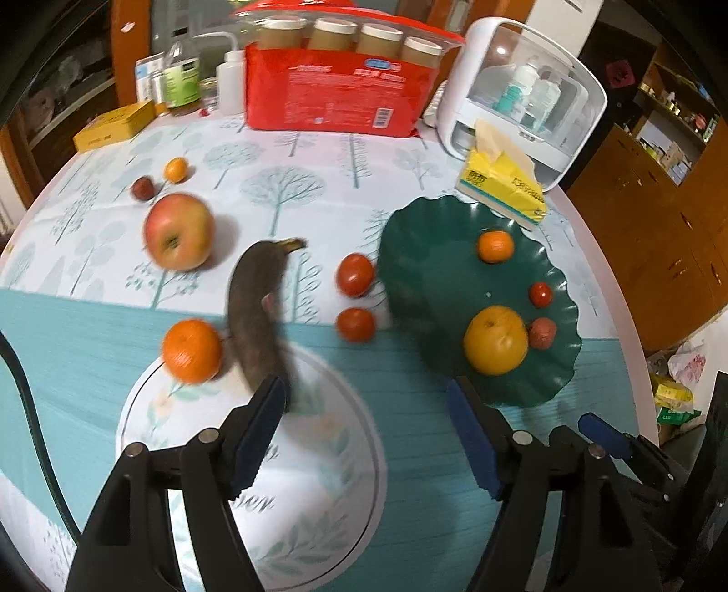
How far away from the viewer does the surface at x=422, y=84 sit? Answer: Approximately 318 millimetres
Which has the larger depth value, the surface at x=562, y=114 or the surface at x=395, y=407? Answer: The surface at x=562, y=114
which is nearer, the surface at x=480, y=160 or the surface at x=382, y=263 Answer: The surface at x=382, y=263
